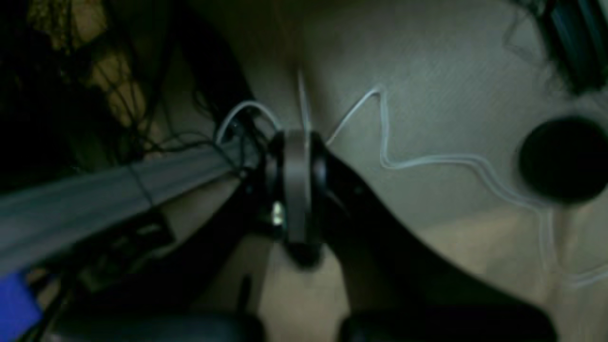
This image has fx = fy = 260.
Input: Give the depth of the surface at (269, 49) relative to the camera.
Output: 31.1 cm
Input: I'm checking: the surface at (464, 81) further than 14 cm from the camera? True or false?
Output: true
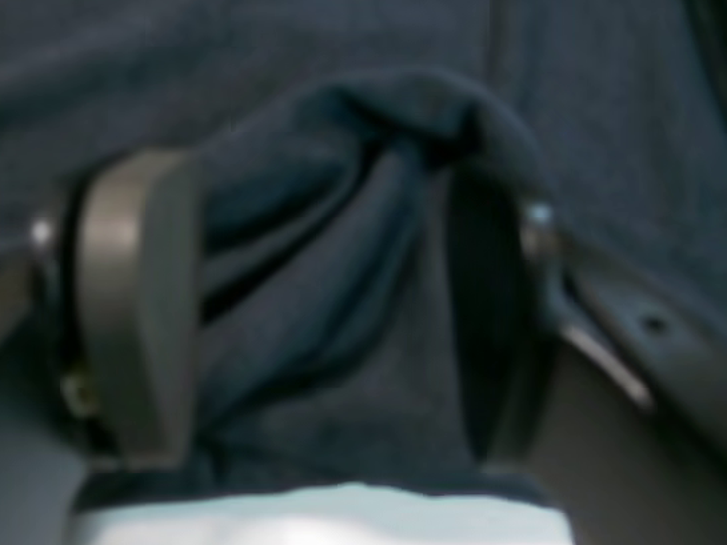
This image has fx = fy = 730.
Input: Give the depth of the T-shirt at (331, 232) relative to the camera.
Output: 16.1 cm
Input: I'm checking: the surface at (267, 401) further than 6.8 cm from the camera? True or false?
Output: true
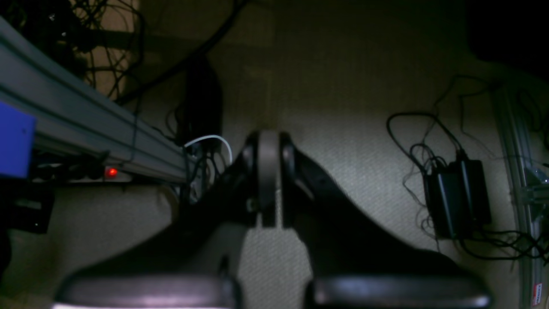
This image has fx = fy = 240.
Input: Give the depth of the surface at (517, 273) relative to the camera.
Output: 34.4 cm
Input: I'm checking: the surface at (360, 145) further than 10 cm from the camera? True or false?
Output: true
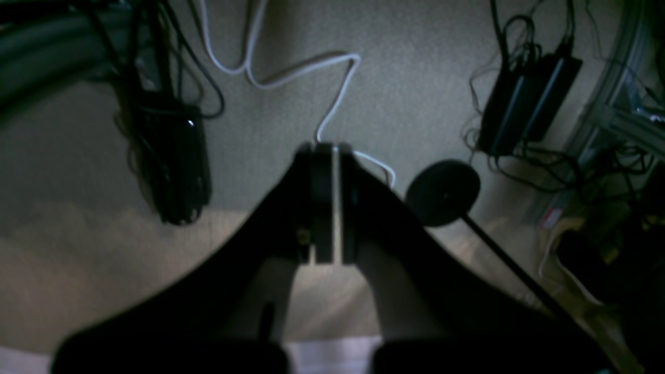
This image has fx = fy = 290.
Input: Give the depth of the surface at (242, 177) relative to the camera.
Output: 33.3 cm
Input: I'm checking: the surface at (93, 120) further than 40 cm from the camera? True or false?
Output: false
